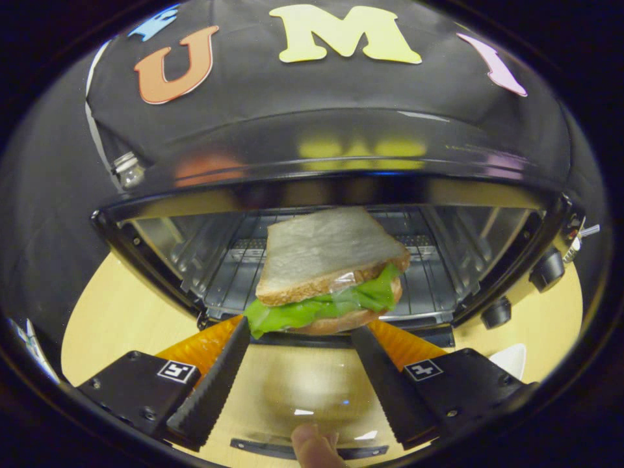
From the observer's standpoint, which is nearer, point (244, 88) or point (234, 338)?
point (234, 338)

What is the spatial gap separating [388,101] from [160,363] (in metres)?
0.59

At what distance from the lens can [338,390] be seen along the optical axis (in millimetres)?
145

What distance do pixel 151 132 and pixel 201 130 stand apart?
0.16 meters

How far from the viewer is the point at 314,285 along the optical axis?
110 millimetres

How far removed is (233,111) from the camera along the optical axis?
0.42 m

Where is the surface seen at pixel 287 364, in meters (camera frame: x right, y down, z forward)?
(-0.022, 0.154, 0.176)

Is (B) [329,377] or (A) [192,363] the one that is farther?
(B) [329,377]

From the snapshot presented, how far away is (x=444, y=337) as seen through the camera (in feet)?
0.47

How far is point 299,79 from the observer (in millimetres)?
367

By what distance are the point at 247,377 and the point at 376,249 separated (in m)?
0.20

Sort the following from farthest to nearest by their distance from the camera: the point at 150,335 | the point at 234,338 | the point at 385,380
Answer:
the point at 150,335 → the point at 234,338 → the point at 385,380

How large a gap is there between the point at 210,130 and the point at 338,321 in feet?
1.82

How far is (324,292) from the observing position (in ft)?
0.36

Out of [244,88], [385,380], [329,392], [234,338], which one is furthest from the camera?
[244,88]

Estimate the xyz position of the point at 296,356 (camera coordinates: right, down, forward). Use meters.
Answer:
(-0.013, 0.144, 0.183)

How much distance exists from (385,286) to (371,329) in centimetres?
3.5

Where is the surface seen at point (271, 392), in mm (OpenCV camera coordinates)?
(-36, 182, 151)

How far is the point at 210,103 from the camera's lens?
1.294ft

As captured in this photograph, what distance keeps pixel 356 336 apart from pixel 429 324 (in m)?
0.09

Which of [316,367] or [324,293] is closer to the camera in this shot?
[324,293]

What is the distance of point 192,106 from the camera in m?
0.38

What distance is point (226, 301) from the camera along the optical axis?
177mm
